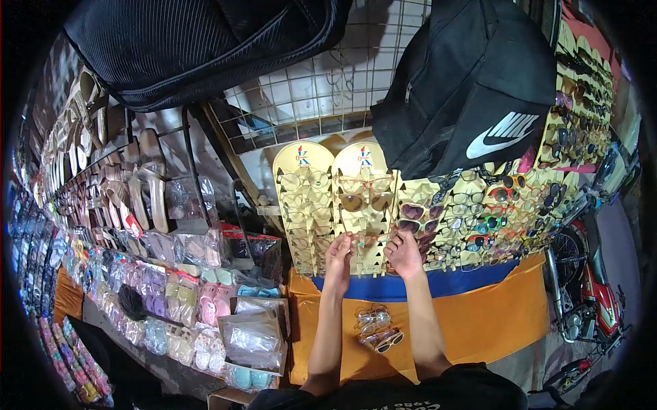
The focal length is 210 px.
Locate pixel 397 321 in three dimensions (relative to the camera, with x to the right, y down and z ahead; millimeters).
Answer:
(259, 468, 736)

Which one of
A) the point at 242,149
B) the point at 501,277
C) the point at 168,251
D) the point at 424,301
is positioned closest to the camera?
the point at 424,301

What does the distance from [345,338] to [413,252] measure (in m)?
0.505

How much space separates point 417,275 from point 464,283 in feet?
1.739

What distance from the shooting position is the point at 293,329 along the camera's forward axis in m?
0.734

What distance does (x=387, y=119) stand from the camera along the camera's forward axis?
380 mm

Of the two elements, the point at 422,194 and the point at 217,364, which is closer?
the point at 422,194

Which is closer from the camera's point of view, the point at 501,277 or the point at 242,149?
the point at 242,149

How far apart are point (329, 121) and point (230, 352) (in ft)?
2.683

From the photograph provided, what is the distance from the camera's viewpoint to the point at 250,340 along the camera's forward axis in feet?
1.892

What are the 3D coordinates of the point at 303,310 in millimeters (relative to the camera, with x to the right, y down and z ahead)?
(-120, 421, 772)

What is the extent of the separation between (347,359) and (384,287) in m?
0.335

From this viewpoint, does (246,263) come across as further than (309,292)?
No

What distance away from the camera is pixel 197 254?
22.59 inches

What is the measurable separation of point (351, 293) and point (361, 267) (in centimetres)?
13.0

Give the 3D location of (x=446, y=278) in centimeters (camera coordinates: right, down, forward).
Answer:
(49.3, 31.5, 79.2)

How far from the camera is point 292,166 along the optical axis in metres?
0.518

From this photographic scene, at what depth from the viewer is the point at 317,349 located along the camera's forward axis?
38.9cm

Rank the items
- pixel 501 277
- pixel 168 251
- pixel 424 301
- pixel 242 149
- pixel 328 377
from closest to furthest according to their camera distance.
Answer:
pixel 328 377 → pixel 424 301 → pixel 242 149 → pixel 168 251 → pixel 501 277

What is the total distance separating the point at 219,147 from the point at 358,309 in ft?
2.496

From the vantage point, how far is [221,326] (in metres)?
0.611

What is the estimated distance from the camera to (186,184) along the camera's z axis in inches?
18.17

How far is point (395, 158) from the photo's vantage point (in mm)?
422
